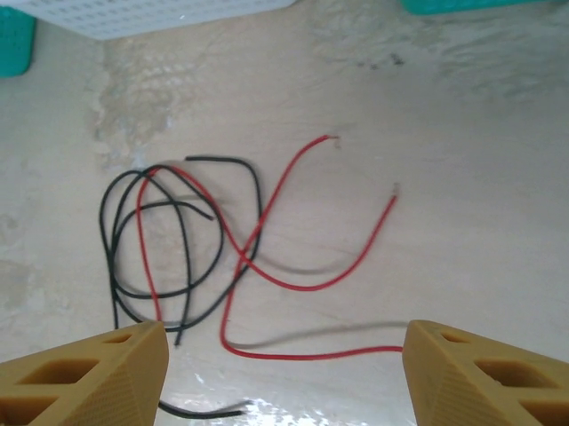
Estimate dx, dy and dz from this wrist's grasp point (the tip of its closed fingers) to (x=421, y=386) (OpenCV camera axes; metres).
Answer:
(0.033, 0.008, -0.011)

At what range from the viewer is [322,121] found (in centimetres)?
25.5

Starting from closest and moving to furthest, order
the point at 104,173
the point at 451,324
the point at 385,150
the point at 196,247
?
the point at 451,324, the point at 385,150, the point at 196,247, the point at 104,173

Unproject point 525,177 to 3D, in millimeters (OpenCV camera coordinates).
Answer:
(152, -21, 216)

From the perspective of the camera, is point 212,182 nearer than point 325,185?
No

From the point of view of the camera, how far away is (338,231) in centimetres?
24.1

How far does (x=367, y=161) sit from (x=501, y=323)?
0.130 meters

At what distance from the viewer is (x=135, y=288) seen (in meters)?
0.276

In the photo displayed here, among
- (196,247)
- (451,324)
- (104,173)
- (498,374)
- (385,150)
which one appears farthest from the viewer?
(104,173)

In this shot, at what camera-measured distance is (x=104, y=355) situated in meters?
0.072

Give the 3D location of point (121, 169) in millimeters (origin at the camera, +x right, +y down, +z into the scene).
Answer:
(-136, -35, 295)

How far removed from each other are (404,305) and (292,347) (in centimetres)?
7.9

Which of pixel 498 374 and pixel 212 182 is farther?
pixel 212 182

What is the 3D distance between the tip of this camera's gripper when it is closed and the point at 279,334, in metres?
0.157

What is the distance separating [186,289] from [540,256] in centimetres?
23.6

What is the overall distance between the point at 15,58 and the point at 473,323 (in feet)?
1.422

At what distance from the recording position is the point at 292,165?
0.841ft

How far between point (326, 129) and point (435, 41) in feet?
0.313

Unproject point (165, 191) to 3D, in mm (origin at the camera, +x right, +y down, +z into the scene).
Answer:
(-93, -16, 279)

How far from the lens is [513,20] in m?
0.230

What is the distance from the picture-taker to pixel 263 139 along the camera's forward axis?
265 mm

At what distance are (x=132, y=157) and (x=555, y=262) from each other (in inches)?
12.25

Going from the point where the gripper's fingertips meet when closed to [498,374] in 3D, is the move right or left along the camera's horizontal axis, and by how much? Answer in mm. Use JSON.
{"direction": "right", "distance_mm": 44}

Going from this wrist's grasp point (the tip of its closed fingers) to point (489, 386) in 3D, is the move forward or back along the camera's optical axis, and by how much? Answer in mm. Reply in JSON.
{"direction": "back", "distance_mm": 33}

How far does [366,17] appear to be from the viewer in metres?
0.257

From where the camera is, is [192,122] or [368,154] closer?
[368,154]

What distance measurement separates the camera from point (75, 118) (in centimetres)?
31.6
